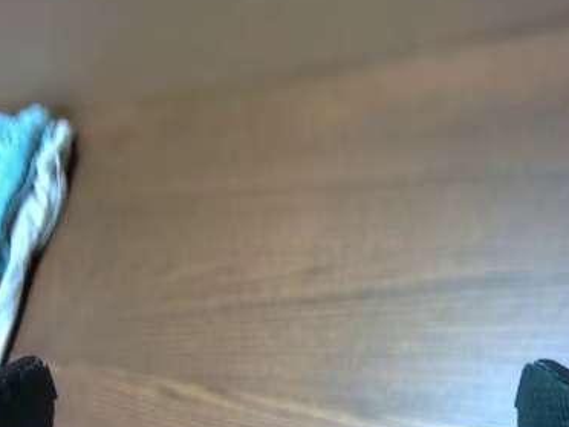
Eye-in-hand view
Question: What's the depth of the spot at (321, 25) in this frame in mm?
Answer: 523 millimeters

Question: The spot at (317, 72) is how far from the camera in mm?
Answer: 593 millimeters

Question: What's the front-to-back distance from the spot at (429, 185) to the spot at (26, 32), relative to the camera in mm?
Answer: 154 millimeters

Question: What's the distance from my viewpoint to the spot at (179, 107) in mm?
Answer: 682 millimeters

